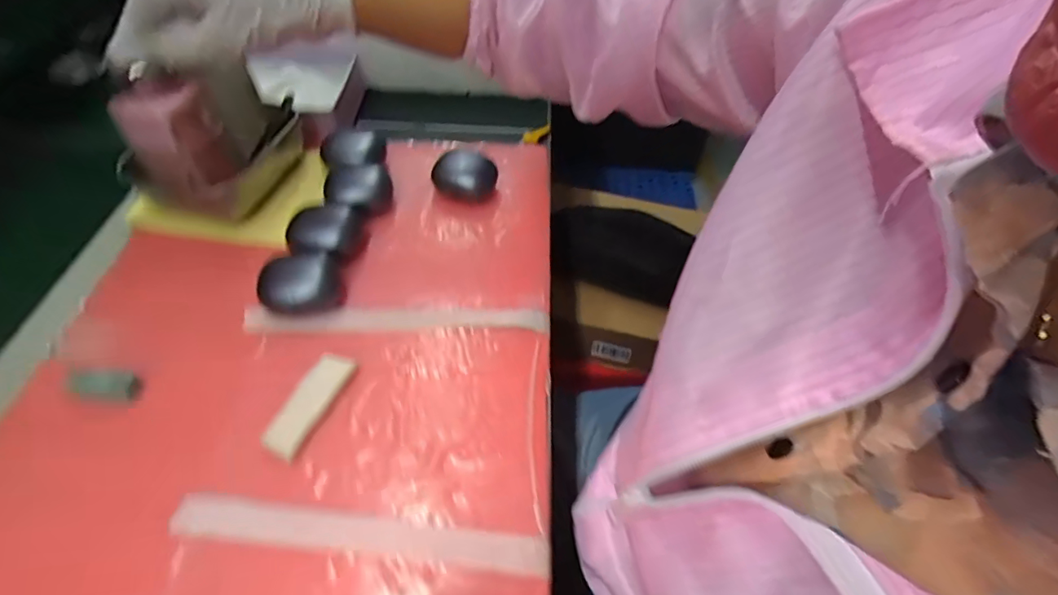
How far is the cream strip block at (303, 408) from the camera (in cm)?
32.3
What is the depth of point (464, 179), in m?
0.441
